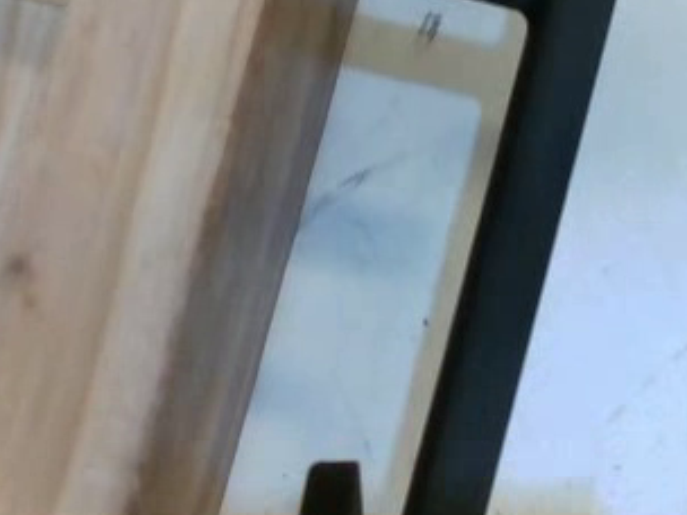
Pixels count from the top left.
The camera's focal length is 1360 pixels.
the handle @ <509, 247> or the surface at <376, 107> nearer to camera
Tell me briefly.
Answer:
That's the handle @ <509, 247>.
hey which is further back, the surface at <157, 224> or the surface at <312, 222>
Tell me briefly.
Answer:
The surface at <312, 222>, it's more distant.
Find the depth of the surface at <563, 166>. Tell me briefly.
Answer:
The surface at <563, 166> sits about 246 mm away.
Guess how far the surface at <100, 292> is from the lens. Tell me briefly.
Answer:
Close to 211 mm.
